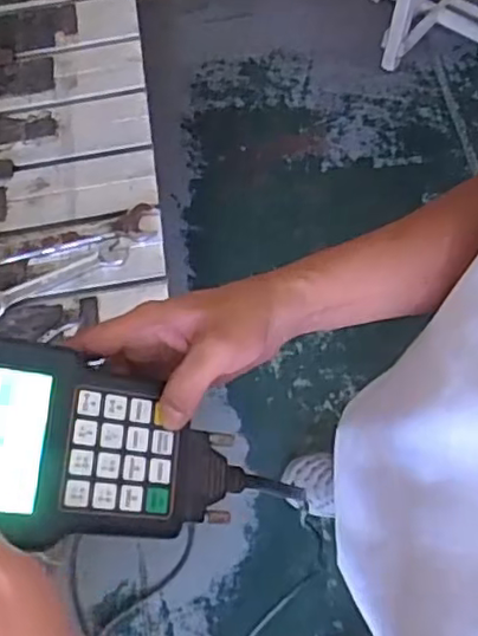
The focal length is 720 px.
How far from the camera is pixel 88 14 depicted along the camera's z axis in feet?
3.378

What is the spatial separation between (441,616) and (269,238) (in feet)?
4.689

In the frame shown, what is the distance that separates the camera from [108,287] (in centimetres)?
88.4

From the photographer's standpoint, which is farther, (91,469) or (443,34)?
(443,34)

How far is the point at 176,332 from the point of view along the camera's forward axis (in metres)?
0.429

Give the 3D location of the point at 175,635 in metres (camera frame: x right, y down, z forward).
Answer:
(-0.122, 0.595, 1.429)

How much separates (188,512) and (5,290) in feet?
1.752

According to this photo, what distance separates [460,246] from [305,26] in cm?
170.5

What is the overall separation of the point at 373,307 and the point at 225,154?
1.379 m

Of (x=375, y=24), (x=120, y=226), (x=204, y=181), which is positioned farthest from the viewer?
(x=375, y=24)

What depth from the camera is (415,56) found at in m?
1.875

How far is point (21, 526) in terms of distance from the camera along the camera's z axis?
37.8 cm

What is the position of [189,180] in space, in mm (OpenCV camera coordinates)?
(-124, -349, 1775)

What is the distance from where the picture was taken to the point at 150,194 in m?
0.922

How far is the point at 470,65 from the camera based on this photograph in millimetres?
1871

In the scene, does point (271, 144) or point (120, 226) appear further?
point (271, 144)

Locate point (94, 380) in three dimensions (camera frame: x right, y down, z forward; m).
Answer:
(-0.083, 0.035, 0.411)

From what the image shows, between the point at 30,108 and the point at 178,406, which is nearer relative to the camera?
the point at 178,406

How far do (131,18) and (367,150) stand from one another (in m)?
0.907

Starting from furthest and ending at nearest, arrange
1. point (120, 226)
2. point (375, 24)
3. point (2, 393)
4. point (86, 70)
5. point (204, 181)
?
point (375, 24) > point (204, 181) > point (86, 70) > point (120, 226) > point (2, 393)

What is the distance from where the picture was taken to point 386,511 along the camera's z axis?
1.553 ft

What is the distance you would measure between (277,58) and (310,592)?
1341mm

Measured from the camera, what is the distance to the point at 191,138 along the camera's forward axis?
1.830 meters
